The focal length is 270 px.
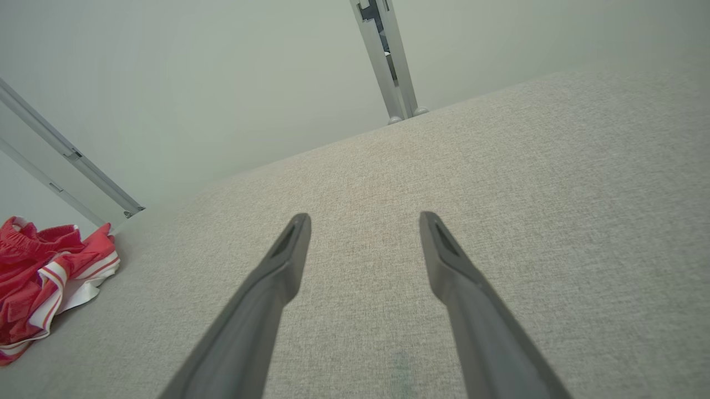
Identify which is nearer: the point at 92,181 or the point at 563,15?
the point at 563,15

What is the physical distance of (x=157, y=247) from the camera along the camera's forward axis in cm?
38.1

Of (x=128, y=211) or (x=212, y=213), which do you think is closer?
(x=212, y=213)

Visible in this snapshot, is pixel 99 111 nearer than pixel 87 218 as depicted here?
Yes

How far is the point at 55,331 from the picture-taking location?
0.336 m

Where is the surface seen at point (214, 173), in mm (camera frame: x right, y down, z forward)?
(-452, -82, 879)

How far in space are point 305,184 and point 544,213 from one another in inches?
10.08

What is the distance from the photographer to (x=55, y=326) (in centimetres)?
34.6

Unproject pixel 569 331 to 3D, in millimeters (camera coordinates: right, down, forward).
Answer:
(115, 71, 143)

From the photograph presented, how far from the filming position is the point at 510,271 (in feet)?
0.577

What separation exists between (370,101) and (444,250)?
26.42 inches

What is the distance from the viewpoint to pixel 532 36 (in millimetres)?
581

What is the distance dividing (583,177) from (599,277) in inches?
3.48

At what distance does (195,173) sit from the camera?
0.882 metres

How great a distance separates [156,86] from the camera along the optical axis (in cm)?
70.8

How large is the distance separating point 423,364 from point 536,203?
143 mm

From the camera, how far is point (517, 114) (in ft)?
0.990

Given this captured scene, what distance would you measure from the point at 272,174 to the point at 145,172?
0.734 m

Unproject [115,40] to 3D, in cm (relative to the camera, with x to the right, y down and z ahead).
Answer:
(-58.7, -39.0, 64.0)

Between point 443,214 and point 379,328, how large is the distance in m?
0.105

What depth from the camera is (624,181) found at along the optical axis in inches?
7.52

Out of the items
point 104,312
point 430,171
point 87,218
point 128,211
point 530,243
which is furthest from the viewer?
point 128,211

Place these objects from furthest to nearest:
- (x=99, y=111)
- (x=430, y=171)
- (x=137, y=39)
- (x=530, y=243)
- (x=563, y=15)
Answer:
(x=99, y=111), (x=137, y=39), (x=563, y=15), (x=430, y=171), (x=530, y=243)
